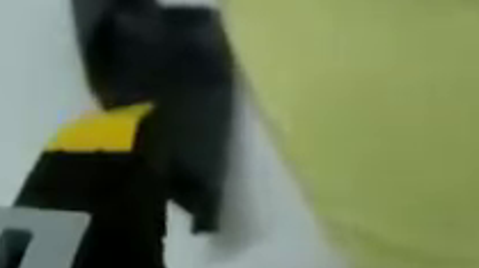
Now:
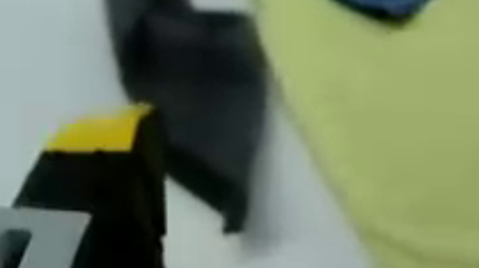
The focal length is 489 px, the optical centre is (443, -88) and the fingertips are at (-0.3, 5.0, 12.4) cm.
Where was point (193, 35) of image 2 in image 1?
[160, 32]
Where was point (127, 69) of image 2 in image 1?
[93, 68]
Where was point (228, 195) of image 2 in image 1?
[197, 194]
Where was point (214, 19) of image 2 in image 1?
[180, 15]
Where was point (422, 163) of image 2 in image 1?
[394, 159]
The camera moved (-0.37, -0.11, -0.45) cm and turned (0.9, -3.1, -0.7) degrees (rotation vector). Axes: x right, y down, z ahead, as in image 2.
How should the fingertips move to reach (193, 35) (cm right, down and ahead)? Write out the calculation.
Match in image 1: (160, 32)
Lens distortion: too large to triangulate
Depth ≈ 22.2 cm
Right of the camera ≈ -12.8 cm
Down from the camera ≈ 6.4 cm
Offset = (right, down, depth) - fingertips = (-12.8, 6.4, 22.2) - (-0.3, 5.0, 12.4) = (-12.5, 1.4, 9.8) cm
Is that point where the fingertips would close? no
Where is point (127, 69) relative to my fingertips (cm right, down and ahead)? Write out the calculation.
Match in image 1: (93, 68)
Lens distortion: too large to triangulate
Depth ≈ 18.9 cm
Right of the camera ≈ -15.1 cm
Down from the camera ≈ 7.6 cm
Offset = (right, down, depth) - fingertips = (-15.1, 7.6, 18.9) - (-0.3, 5.0, 12.4) = (-14.8, 2.6, 6.5) cm
Is that point where the fingertips would close? no
